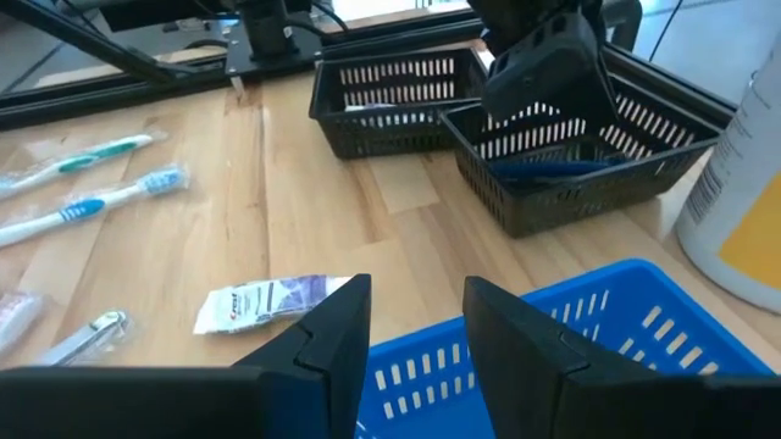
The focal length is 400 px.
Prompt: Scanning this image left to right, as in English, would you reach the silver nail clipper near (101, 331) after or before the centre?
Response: Before

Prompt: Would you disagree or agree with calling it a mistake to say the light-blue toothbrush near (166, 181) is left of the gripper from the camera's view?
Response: Disagree

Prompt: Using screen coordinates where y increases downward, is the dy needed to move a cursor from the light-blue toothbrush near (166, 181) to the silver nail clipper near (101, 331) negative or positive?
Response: Positive

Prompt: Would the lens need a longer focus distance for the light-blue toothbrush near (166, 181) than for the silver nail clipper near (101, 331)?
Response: Yes

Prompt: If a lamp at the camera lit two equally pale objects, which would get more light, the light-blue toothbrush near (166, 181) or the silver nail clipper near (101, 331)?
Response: The silver nail clipper

